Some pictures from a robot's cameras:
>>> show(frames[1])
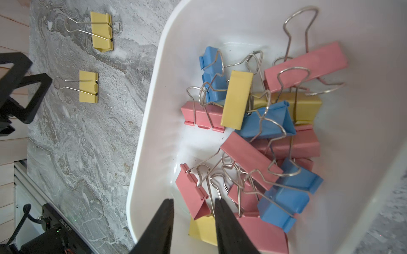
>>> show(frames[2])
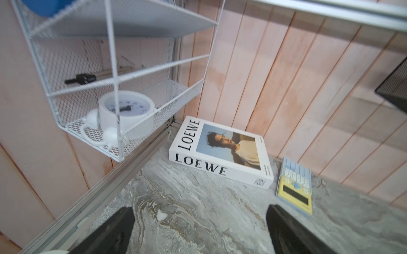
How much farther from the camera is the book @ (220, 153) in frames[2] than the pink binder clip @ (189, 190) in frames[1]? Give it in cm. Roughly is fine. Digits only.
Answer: 22
